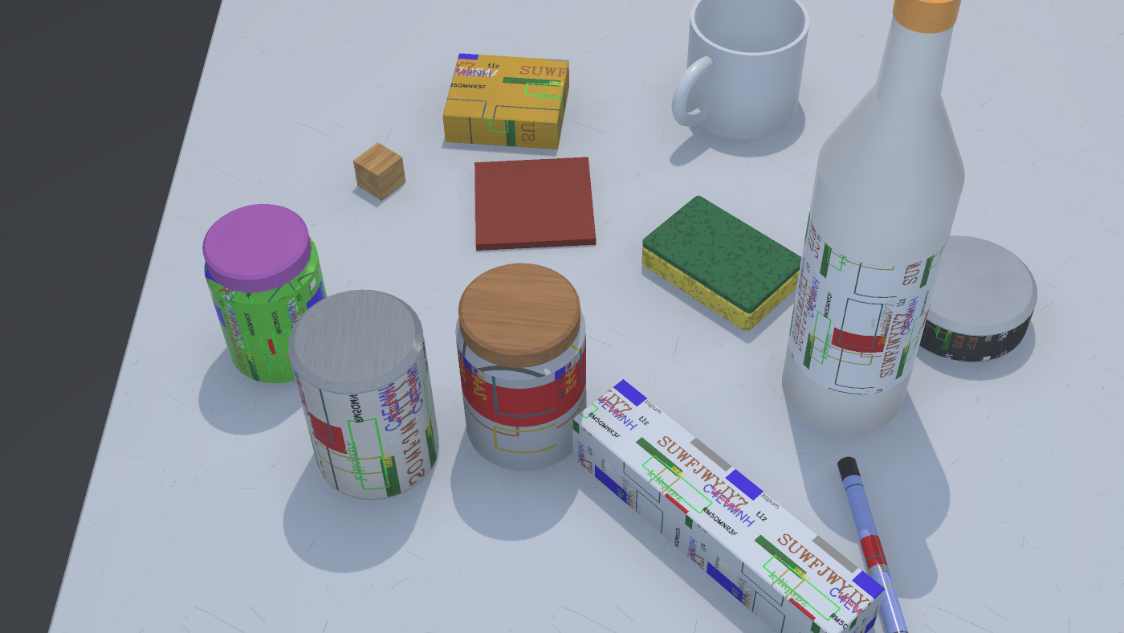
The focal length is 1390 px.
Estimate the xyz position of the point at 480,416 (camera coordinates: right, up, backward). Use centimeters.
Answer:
(-4.7, -5.7, -79.7)

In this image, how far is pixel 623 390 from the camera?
0.816m

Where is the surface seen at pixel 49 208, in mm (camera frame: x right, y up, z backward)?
(-790, 166, -2136)

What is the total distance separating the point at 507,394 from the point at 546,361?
0.102 feet

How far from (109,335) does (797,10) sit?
128.5 centimetres

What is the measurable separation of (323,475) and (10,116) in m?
1.698

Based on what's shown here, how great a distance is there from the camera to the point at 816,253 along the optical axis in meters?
0.755

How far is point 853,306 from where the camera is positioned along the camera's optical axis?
75.7 cm

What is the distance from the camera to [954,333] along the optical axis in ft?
2.807

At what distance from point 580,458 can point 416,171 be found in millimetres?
284

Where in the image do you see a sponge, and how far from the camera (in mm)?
[722, 263], 904 mm

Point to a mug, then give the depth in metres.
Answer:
(739, 79), 0.977 metres

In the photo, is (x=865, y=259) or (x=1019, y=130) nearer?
(x=865, y=259)

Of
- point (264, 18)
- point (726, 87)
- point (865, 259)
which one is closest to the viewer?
point (865, 259)

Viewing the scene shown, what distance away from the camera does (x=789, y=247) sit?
3.103ft

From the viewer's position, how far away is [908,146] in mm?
685

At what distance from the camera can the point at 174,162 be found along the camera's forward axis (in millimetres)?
2199

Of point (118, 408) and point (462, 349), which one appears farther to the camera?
point (118, 408)

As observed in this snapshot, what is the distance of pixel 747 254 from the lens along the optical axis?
909mm
